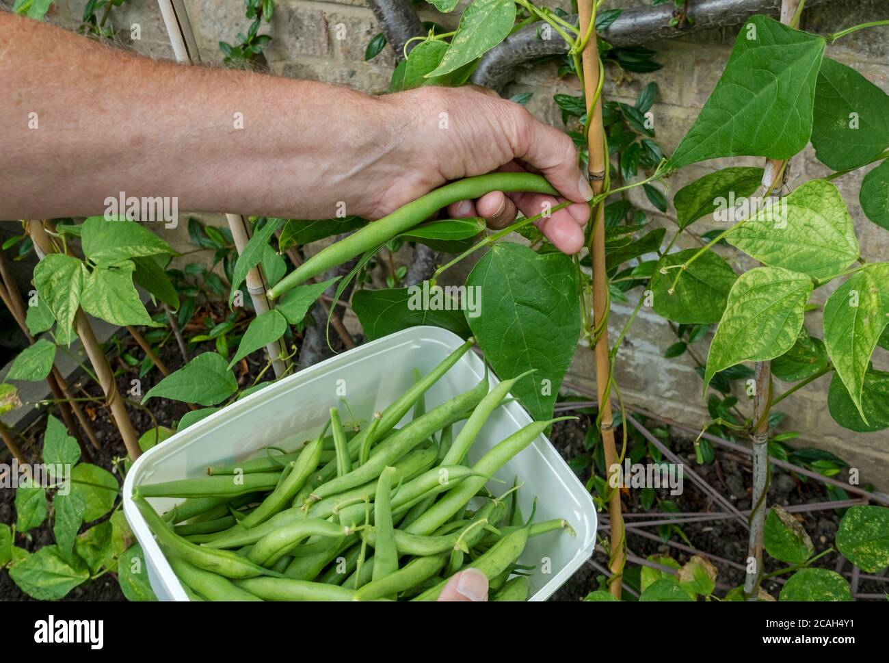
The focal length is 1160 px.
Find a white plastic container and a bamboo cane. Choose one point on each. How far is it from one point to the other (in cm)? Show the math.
White plastic container: at (365, 398), depth: about 69.5 cm
Bamboo cane: at (94, 355), depth: about 76.3 cm
Difference across the image: about 18.5 cm
Depth difference = 76.3 - 69.5 = 6.8 cm
Total distance = sqrt(difference across the image^2 + depth difference^2) = sqrt(18.5^2 + 6.8^2) = 19.7 cm
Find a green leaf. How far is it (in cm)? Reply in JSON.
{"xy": [528, 319], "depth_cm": 59.9}
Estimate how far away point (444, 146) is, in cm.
60.8
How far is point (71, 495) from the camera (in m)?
0.79
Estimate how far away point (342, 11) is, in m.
0.97
